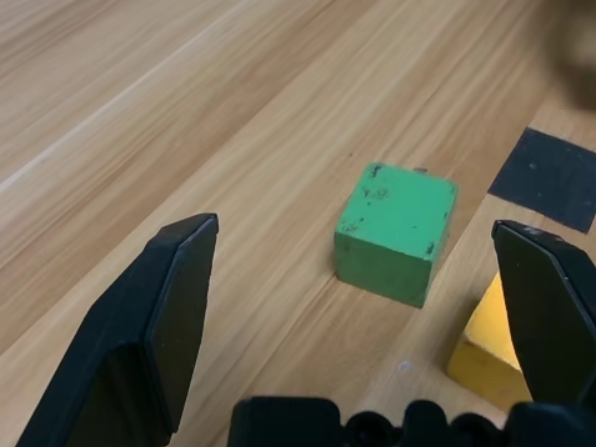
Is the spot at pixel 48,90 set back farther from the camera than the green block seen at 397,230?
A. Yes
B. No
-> A
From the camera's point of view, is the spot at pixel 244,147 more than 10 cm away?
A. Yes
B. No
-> A
